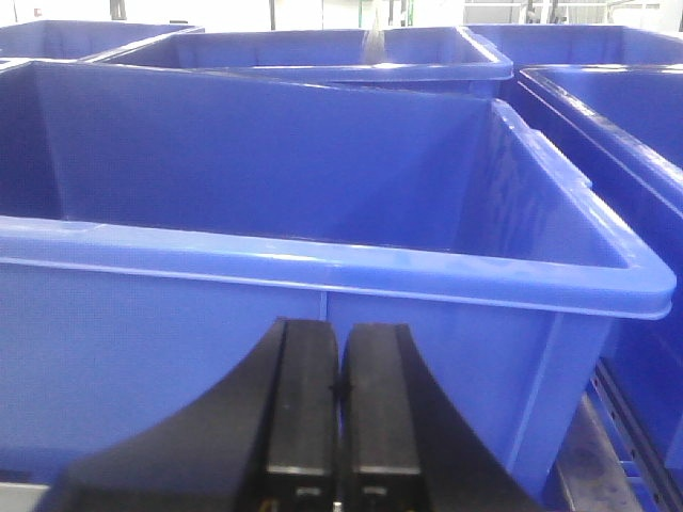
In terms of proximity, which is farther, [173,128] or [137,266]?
[173,128]

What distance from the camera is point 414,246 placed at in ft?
1.91

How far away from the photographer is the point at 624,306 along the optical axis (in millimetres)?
216

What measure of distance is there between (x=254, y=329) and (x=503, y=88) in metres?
0.49

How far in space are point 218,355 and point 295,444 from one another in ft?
0.59

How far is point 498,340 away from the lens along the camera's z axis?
24.0 cm

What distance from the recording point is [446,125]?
0.53 meters

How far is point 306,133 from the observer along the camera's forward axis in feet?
1.77

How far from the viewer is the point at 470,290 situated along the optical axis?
218mm

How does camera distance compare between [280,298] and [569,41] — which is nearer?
[280,298]

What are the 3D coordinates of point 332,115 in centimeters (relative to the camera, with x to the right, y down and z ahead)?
(0.3, -11.8, 53.1)

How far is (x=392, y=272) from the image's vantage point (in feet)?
0.70

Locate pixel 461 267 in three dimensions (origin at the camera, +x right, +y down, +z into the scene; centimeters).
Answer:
(5.5, 1.5, 21.9)

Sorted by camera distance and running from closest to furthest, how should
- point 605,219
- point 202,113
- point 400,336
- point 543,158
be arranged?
point 400,336 → point 605,219 → point 543,158 → point 202,113

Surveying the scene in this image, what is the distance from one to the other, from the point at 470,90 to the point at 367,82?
4.21 inches

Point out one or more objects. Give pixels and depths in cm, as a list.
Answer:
- open-topped bin (319, 267): 21.5 cm

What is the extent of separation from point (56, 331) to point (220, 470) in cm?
22.3

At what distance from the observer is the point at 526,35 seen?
105.6 centimetres
